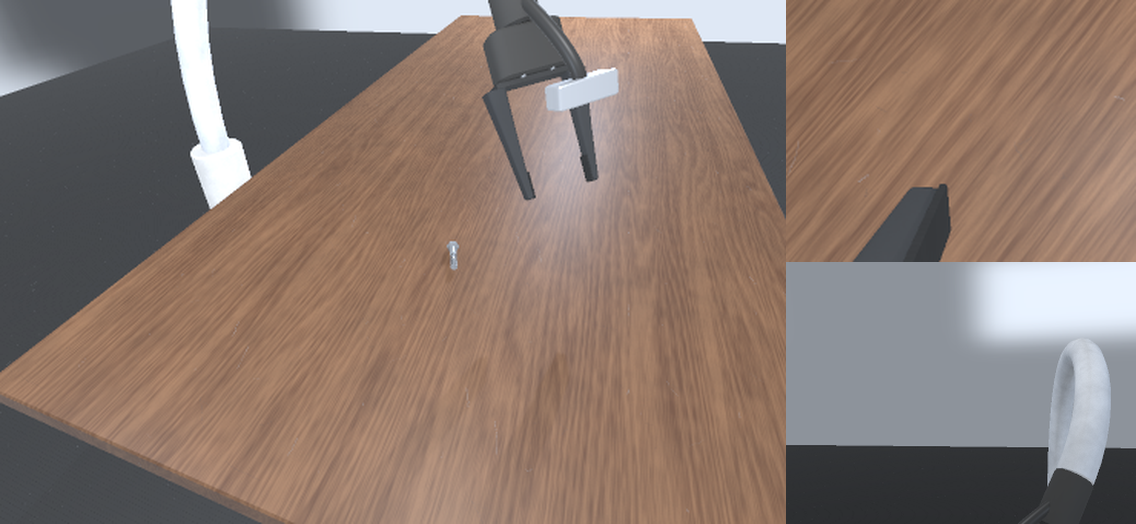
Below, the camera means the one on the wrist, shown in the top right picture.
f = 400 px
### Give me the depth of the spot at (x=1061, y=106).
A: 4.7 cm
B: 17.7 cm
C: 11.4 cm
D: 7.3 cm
B

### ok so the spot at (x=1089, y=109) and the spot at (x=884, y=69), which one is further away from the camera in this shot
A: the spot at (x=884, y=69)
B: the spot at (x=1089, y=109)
A

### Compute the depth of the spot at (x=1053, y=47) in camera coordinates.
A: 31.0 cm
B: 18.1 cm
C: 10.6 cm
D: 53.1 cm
B

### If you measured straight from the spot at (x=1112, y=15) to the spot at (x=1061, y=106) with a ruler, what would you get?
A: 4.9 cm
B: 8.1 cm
A

